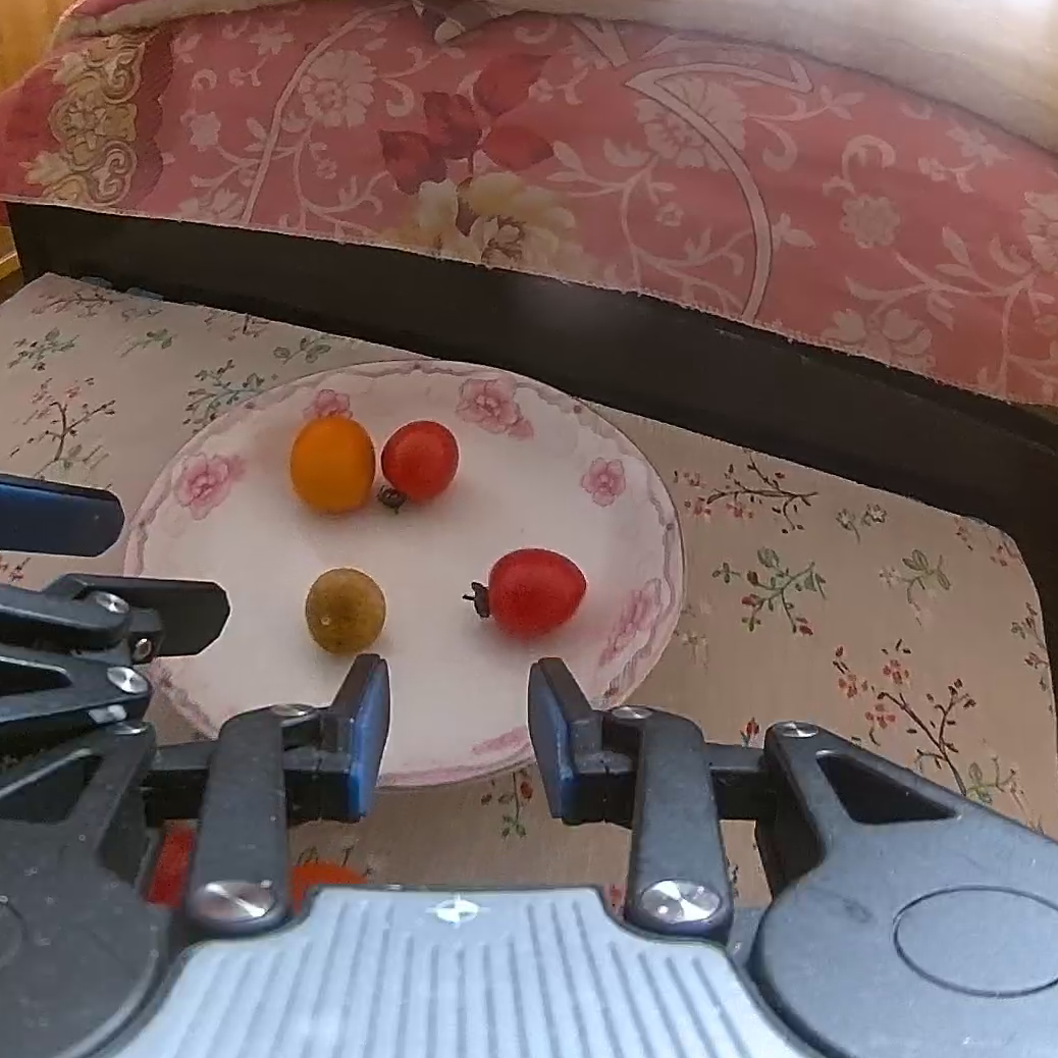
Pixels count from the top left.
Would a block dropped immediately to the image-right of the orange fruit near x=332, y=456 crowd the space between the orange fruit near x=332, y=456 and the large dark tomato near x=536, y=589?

Yes.

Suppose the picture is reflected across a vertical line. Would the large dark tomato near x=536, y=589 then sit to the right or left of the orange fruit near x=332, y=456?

Left.

